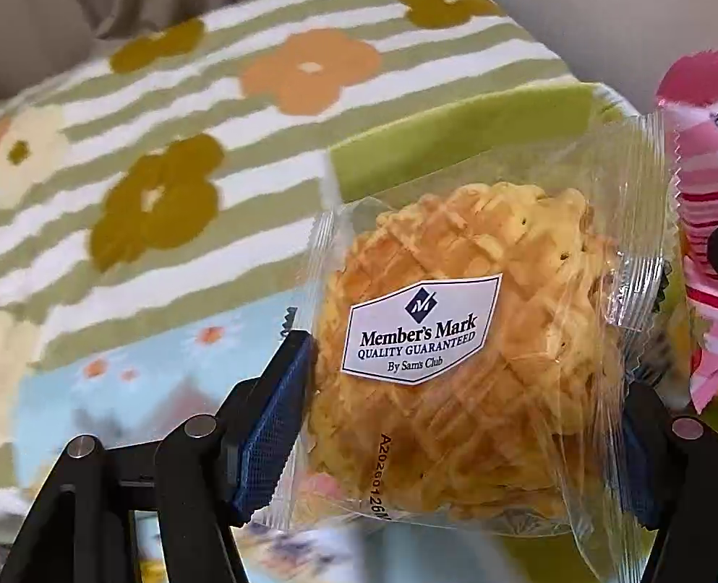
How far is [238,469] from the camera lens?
8.3 centimetres

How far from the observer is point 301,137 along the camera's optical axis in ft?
2.440

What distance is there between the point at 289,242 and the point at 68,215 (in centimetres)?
47.3

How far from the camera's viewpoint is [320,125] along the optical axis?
756 mm

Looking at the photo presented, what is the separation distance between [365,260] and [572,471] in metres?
0.078

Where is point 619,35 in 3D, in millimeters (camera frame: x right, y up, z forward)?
(527, 528, 694)

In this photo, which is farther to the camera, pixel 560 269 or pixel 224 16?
pixel 224 16

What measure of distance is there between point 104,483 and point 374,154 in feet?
0.928

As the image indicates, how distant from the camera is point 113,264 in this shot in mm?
644

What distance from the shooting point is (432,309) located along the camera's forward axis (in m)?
0.105

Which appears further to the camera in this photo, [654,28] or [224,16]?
[224,16]

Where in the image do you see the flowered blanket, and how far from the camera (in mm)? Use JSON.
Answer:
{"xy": [84, 188], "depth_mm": 743}

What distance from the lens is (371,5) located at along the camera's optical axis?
931 mm

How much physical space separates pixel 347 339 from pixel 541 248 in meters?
0.055

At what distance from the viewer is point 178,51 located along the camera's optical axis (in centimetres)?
90.5

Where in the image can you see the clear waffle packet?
(468, 355)

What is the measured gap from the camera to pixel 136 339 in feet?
1.881

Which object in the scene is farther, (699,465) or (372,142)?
(372,142)

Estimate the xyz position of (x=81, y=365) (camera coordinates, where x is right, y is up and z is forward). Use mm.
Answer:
(-288, -84, 389)
